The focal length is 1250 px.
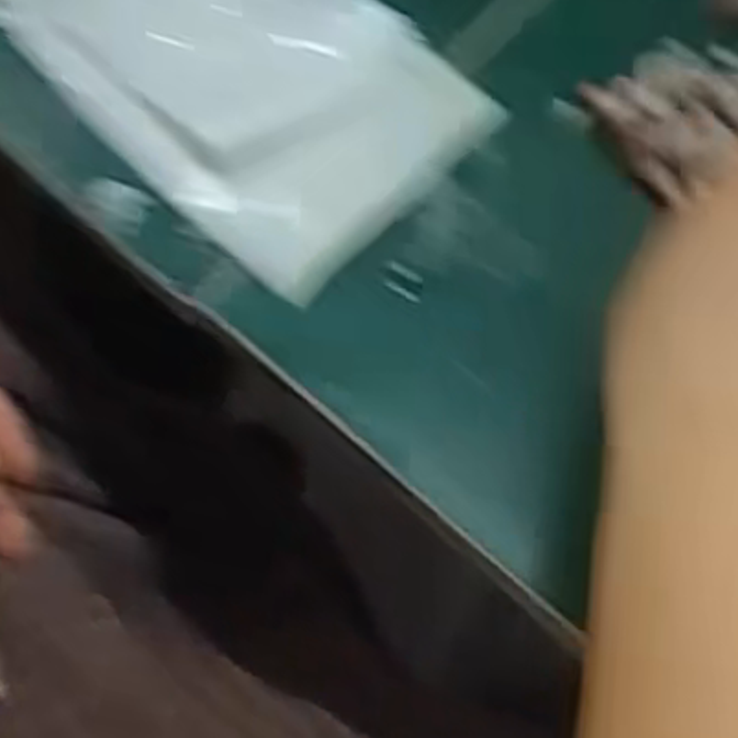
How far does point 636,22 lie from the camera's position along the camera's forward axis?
1.452 feet

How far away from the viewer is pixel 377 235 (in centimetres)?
41.4

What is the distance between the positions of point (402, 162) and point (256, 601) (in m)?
0.268

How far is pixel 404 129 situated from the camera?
0.417m

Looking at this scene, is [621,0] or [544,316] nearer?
[544,316]

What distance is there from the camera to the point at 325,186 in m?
0.412

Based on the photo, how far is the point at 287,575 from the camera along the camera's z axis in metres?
0.605

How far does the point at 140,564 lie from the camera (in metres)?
0.578

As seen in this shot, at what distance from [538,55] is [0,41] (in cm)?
18.8

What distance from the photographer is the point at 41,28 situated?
1.421 ft

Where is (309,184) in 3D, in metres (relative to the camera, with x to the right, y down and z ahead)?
(-0.020, -0.061, 0.412)

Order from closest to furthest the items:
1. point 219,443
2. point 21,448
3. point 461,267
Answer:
point 21,448
point 461,267
point 219,443

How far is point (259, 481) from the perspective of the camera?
595 millimetres

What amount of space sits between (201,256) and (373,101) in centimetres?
7.7

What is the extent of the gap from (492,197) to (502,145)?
0.067ft

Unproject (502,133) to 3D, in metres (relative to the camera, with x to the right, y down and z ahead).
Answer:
(0.046, -0.081, 0.429)

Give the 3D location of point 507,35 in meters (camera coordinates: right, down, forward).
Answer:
(0.049, -0.119, 0.441)

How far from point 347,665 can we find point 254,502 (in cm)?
9.2

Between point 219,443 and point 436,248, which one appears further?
point 219,443

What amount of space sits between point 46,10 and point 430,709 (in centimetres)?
36.7

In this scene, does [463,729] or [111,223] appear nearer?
[111,223]

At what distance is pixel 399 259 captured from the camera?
0.412 m

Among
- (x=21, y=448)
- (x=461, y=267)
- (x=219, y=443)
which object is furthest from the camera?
(x=219, y=443)
